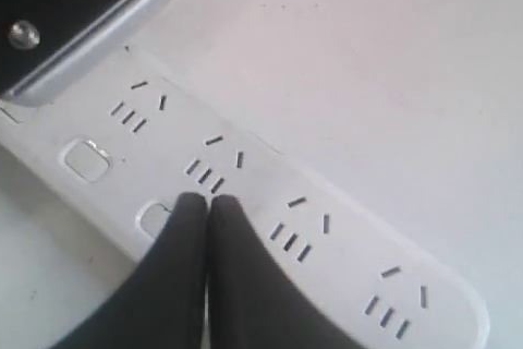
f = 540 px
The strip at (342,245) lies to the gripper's right.
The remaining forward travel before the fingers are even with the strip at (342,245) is 7.0 cm.
